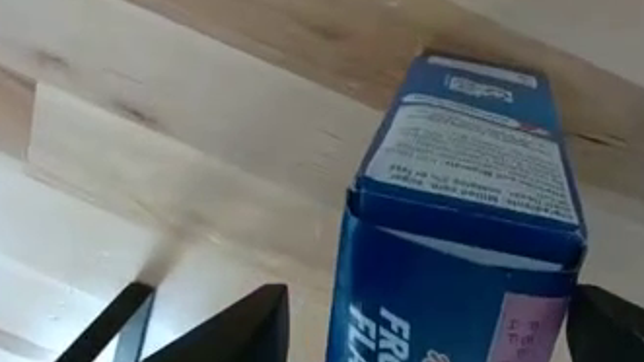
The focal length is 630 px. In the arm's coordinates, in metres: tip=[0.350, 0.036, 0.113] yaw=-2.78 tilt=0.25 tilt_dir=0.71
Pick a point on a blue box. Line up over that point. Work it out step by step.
Blue box: at (464, 232)
Going straight down, the gripper lands at: (437, 315)
Offset right in the image ≈ 0.004 m
Offset up in the image ≈ 0.017 m
Image right, in the arm's axes = (cos(yaw), sin(yaw)) = (cos(-2.78), sin(-2.78)) = (-0.935, -0.354)
Image up, in the arm's axes = (-sin(yaw), cos(yaw)) = (0.354, -0.935)
Move = offset right * image right + offset up * image up = 0.004 * (-0.935, -0.354) + 0.017 * (0.354, -0.935) = (0.002, -0.017) m
Target = tip + move = (0.350, 0.036) + (0.002, -0.017) = (0.352, 0.019) m
Length of the move = sqrt(0.002^2 + (-0.017)^2) = 0.017 m
Lined up before moving (within 0.02 m)? 0.017 < 0.02, so yes
